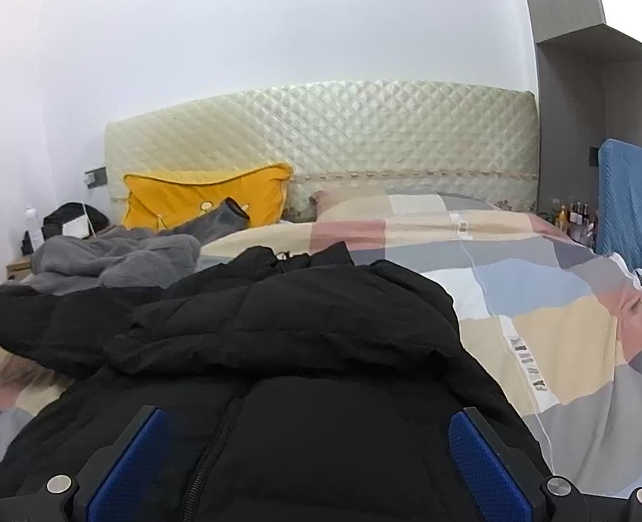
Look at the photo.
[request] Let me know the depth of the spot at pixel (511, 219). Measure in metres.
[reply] 0.927
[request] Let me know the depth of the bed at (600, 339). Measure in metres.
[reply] 0.424
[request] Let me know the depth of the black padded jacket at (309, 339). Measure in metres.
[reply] 0.364
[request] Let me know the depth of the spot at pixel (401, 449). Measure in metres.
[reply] 0.256
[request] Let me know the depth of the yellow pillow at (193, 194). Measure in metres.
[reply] 1.177
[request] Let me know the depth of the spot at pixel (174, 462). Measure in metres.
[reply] 0.225
